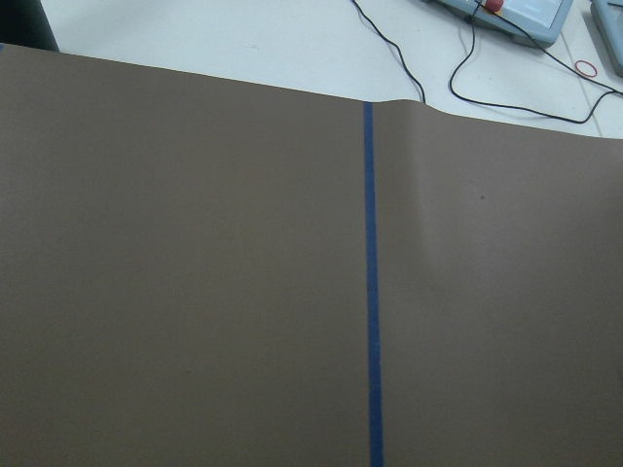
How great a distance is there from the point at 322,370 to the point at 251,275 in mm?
98

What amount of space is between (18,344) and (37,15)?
0.440 metres

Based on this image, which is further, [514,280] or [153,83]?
[153,83]

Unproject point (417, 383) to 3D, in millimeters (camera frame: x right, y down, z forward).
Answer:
(84, 118, 360)

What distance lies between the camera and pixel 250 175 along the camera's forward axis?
0.439 metres

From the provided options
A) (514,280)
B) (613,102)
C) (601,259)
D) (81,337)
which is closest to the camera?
(81,337)

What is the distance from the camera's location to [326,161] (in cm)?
46.2

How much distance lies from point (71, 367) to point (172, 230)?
0.436 ft

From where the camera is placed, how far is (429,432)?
34.3cm

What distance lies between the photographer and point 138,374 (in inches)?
13.13

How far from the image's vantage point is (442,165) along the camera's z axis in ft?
1.580

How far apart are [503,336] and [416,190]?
0.530 feet

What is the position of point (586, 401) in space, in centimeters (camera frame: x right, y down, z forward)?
(22.7, 13.7, 37.4)

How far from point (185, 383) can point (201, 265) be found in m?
0.098

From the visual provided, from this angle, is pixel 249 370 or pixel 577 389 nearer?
pixel 249 370

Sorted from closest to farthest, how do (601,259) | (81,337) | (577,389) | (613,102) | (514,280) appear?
(81,337) < (577,389) < (514,280) < (601,259) < (613,102)

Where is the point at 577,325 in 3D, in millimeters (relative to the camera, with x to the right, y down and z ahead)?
(240, 81, 409)

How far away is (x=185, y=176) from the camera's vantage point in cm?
42.7

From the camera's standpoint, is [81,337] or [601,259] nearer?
[81,337]

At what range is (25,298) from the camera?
0.349m

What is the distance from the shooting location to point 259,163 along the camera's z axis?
1.467ft

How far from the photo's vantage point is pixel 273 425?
33.0cm

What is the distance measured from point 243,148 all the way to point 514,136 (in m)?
0.310
